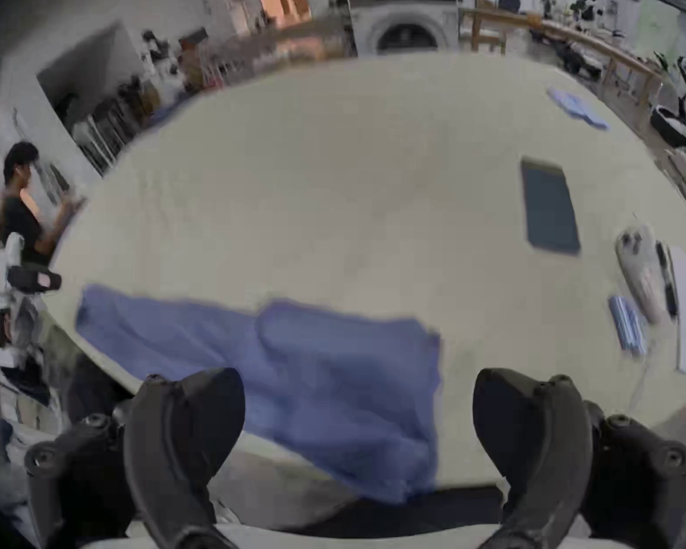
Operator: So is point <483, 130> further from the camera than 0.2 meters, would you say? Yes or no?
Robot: Yes.
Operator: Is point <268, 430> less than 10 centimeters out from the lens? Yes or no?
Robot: No.
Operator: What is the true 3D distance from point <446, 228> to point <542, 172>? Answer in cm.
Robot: Roughly 21.5 centimeters.
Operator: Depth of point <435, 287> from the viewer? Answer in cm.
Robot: About 25.7 centimeters from the camera.
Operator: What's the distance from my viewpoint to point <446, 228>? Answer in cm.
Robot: 28.8 centimeters, roughly.
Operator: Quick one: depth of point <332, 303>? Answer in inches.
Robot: 10.9 inches from the camera.
